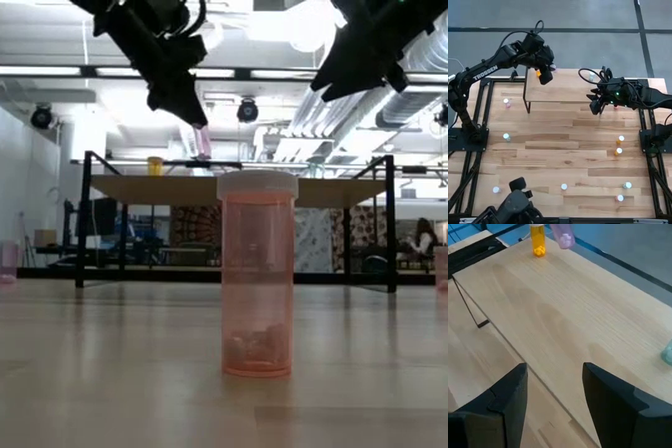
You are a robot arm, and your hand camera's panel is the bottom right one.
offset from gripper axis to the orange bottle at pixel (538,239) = 1.3 centimetres left and 9.1 centimetres up
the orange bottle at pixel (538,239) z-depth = 34.2 centimetres
